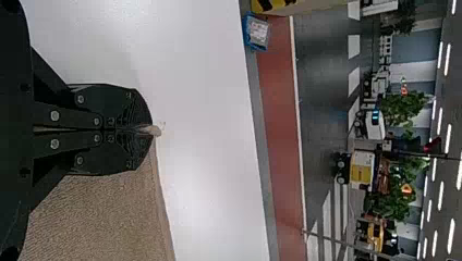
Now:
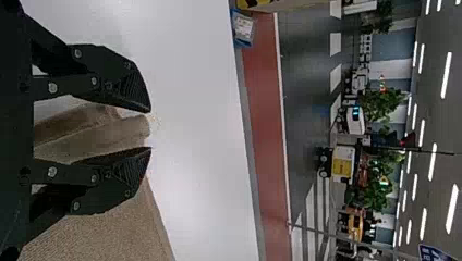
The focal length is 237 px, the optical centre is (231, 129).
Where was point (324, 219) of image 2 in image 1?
[341, 227]
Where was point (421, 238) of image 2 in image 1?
[448, 251]
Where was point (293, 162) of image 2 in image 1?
[309, 168]
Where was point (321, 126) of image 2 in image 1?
[339, 131]
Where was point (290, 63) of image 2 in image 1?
[306, 66]
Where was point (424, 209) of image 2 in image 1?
[452, 220]
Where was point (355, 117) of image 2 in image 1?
[375, 122]
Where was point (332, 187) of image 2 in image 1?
[351, 194]
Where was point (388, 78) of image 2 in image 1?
[410, 81]
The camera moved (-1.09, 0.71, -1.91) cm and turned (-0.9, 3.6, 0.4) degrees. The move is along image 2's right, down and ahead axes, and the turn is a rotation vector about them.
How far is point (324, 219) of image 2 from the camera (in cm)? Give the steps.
Match in image 1: (341, 227)
Lens distortion: small
Corrected for the turn = (341, 227) rotated by (0.9, -3.6, -0.4) degrees = (323, 219)
Disparity in x = 323 - 324 = -1 px, too small to triangulate
Depth by eye ≈ 606.5 cm
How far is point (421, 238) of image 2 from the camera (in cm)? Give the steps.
Match in image 1: (448, 251)
Lens distortion: small
Corrected for the turn = (448, 251) rotated by (0.9, -3.6, -0.4) degrees = (421, 239)
Disparity in y = 239 - 238 = 1 px, too small to triangulate
Depth by eye ≈ 800.4 cm
